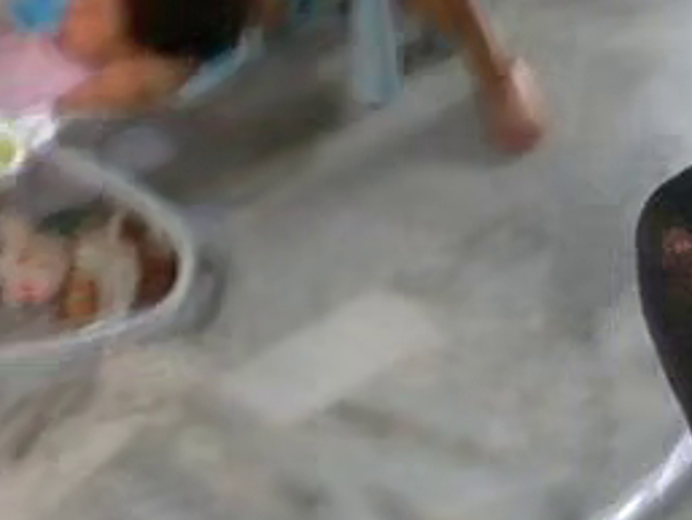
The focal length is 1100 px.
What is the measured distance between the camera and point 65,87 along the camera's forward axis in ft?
3.946

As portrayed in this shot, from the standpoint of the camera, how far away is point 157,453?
116.7cm

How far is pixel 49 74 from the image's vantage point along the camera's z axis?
122.2 cm

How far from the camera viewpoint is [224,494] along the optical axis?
44.54 inches

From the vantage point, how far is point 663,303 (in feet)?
0.328

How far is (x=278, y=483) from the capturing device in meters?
1.144

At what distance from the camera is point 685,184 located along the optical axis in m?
0.099
